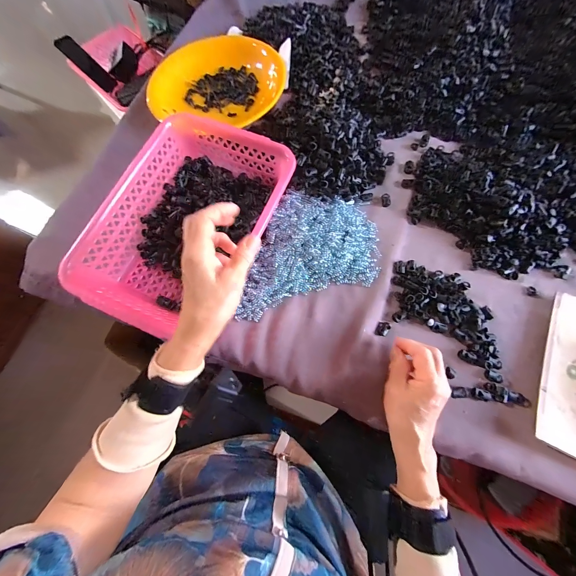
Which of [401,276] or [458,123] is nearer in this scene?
[401,276]

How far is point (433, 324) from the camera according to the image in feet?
1.20

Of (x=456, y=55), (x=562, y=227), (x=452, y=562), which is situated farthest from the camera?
(x=456, y=55)

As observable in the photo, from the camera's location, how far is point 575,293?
0.38 metres

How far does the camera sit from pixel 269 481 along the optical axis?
29.6 cm

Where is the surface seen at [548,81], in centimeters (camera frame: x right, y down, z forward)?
(42.7, -33.8, 42.3)

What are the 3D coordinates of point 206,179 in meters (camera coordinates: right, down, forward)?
(-0.130, -0.175, 0.415)

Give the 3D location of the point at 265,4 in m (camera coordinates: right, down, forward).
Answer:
(-0.050, -0.623, 0.568)

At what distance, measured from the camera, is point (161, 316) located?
0.33 m

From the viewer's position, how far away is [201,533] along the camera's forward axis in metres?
0.23

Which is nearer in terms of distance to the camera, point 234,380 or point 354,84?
point 234,380

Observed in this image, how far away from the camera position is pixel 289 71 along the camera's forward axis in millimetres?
488

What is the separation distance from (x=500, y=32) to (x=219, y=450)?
2.687ft

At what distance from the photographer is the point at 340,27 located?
53.7 cm

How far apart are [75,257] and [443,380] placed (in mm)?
474

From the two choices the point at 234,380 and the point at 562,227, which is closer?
the point at 234,380

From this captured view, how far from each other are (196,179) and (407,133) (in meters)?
0.38

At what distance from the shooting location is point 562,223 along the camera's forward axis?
397mm

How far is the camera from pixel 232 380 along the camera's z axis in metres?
0.27

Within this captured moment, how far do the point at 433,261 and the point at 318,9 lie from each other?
58.1 cm

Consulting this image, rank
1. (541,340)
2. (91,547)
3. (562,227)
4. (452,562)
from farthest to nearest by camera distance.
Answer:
(562,227) > (541,340) > (452,562) > (91,547)

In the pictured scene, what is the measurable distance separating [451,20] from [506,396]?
2.083 feet

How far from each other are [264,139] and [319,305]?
25.6 centimetres
